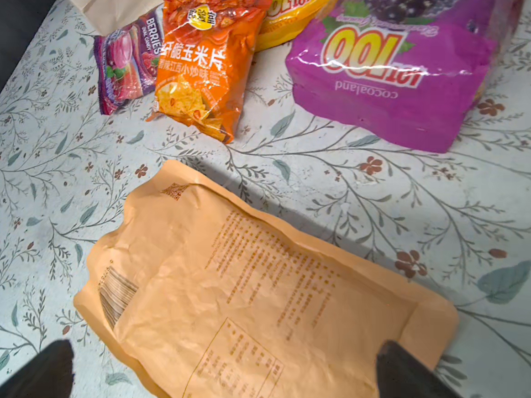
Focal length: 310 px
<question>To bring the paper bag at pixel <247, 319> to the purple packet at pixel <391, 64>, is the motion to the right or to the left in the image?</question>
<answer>right</answer>
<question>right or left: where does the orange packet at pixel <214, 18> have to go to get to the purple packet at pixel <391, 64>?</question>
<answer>right</answer>
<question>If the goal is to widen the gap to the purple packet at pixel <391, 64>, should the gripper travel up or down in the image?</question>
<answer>down</answer>
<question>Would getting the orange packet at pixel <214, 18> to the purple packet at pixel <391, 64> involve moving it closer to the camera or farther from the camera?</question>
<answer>closer</answer>
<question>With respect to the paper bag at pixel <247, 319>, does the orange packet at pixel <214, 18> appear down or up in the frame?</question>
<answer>up</answer>
